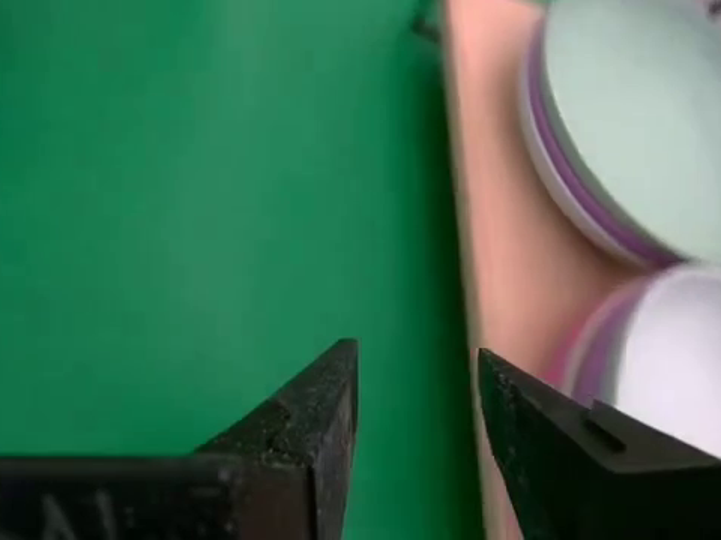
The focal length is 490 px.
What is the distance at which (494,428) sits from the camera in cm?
9.3

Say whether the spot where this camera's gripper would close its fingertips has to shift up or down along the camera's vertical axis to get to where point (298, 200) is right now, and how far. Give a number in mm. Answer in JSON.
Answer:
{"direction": "up", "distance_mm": 57}

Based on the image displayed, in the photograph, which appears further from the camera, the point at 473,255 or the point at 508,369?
the point at 473,255

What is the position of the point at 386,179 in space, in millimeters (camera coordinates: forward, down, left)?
(295, -55, -16)

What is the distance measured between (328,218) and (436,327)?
3.44 inches

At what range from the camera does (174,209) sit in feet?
0.798

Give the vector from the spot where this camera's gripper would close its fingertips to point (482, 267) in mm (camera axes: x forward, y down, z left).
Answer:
(136, -20, -50)

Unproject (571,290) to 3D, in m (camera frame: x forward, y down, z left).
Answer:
(0.261, 0.011, -0.113)

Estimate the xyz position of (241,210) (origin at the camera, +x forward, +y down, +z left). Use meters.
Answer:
(0.256, -0.031, 0.062)

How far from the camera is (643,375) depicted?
0.192m

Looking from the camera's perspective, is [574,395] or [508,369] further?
[574,395]

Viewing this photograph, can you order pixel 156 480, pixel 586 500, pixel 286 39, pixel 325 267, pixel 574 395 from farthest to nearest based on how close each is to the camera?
pixel 286 39 > pixel 325 267 > pixel 574 395 > pixel 586 500 > pixel 156 480

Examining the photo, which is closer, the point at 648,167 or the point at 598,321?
the point at 598,321

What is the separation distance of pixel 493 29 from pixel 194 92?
0.183m

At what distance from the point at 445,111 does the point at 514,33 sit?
0.204 ft

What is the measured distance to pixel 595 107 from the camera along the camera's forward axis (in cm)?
25.3

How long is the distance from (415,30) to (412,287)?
0.186 meters

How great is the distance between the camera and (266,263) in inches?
9.96

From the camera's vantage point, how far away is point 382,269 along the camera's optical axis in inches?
10.90

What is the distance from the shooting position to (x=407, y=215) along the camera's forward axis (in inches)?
11.57

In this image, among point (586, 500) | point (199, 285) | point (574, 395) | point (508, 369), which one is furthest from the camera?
point (199, 285)

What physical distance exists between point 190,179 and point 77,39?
92 mm

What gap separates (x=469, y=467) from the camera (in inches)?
10.31

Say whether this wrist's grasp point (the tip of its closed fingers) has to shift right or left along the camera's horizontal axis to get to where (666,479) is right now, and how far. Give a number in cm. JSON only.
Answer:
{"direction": "right", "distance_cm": 1.9}

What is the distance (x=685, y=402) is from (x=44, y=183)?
0.982 feet

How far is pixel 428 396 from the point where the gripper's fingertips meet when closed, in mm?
166

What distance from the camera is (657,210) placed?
0.799ft
